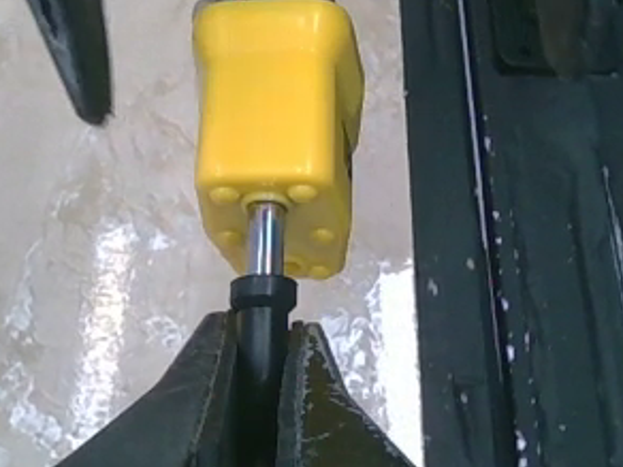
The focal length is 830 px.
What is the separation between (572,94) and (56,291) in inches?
11.30

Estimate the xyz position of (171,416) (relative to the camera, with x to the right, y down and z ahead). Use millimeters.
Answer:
(-16, 21, 97)

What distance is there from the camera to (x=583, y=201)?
42.2 centimetres

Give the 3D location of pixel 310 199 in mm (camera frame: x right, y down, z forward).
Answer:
(0, -5, 133)

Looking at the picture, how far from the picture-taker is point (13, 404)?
1.167 ft

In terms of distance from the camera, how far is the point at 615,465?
36.4 cm

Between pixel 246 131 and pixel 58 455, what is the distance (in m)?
0.26

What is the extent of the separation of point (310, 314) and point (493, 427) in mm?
96

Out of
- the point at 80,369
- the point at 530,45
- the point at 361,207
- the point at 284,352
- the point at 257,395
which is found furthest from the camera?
the point at 530,45

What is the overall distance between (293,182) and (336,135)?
1.3 cm

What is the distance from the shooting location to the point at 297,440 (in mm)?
91

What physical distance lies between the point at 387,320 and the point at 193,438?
0.994 ft

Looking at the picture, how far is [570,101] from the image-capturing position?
0.45m

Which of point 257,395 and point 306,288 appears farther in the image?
point 306,288

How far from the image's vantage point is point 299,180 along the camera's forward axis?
130mm

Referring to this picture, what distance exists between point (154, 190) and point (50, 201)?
50 millimetres

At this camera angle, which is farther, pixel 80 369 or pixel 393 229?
pixel 393 229

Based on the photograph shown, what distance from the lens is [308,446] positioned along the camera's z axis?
0.09 metres

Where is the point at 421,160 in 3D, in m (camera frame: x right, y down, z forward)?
(0.057, -0.038, 0.431)

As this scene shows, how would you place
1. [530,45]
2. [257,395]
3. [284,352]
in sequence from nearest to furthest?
[257,395] < [284,352] < [530,45]

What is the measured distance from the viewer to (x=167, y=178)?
411 millimetres

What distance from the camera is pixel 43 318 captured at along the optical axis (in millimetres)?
373

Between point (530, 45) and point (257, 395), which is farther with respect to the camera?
point (530, 45)
